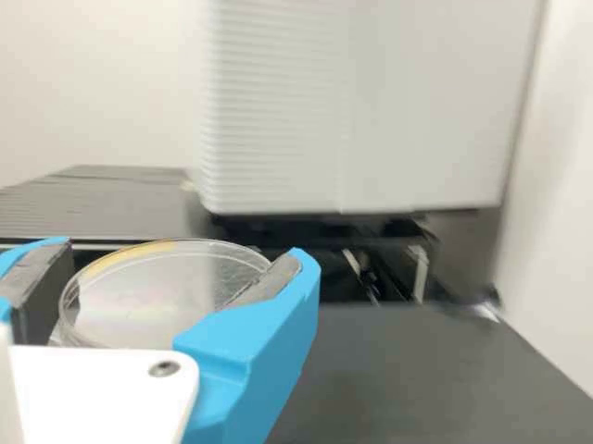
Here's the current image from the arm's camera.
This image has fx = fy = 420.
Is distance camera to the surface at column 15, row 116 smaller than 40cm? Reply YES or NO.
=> NO.
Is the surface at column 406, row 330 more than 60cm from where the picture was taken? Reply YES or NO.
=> NO.
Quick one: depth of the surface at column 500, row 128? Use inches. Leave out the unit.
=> 17.1
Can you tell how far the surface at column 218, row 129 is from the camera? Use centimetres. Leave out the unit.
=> 36.0
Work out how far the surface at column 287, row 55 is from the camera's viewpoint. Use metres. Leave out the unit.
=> 0.356
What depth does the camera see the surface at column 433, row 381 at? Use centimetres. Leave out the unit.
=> 21.9
